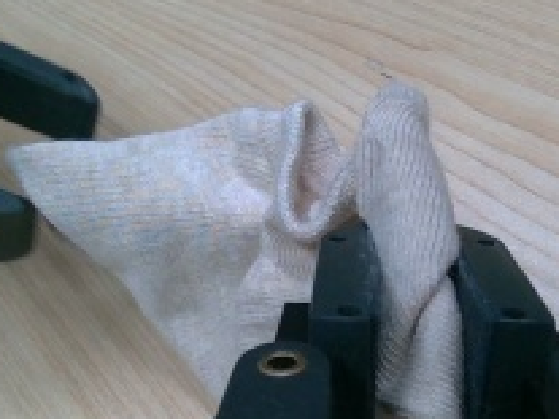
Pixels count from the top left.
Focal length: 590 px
Point (157, 404) — depth (cm)? Answer: 15.8cm
Camera distance of point (122, 304) (cm)? Answer: 18.6cm
Is point (128, 177) more distant from the camera than 5cm? Answer: yes
At what distance from the camera does point (347, 339) appear (cm)? Answer: 7.4cm
Point (39, 198) is how far from the camera (cm)? Answer: 12.9cm
Report the depth value at point (244, 244). (Unit: cm) Answer: 12.1cm
